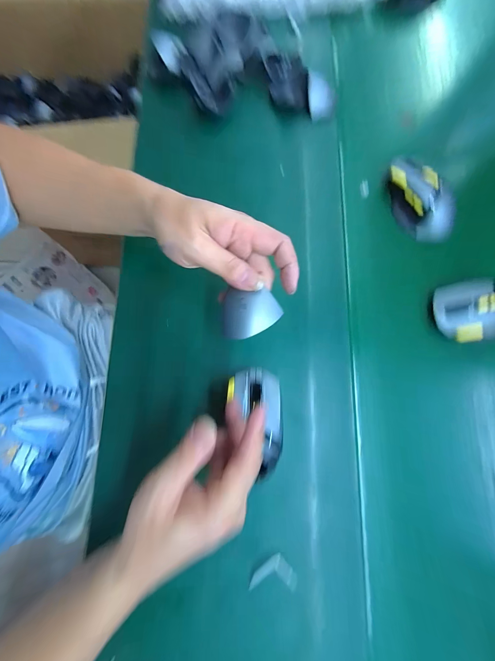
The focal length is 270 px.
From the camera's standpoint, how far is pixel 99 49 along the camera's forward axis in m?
0.677

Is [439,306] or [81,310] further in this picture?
[81,310]

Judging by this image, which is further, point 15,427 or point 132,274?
point 132,274

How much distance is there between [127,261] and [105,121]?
0.380 m

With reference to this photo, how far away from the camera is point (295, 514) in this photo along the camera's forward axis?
0.303 m

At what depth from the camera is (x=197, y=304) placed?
390 mm

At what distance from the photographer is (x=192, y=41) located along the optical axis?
16.09 inches

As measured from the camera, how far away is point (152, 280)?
376mm

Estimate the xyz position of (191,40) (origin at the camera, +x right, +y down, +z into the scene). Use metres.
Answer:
(-0.085, -0.440, 0.408)

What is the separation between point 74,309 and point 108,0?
2.452ft

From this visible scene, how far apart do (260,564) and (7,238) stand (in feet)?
4.498

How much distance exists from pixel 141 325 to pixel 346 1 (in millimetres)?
603

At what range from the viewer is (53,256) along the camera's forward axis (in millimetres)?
1081

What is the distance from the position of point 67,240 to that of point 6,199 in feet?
2.648

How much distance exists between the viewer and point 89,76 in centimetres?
72.2

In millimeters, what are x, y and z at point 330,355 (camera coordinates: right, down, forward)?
(125, 37, 402)

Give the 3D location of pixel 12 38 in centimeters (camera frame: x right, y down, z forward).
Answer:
(-56.7, -70.3, 64.6)

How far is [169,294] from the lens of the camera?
0.385 m

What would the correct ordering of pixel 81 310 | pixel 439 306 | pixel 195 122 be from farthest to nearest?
pixel 81 310 > pixel 195 122 > pixel 439 306

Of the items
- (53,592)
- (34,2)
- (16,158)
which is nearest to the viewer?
(53,592)

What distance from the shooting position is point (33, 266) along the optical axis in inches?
41.60

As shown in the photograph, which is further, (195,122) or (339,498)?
(195,122)

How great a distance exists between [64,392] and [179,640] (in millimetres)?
299
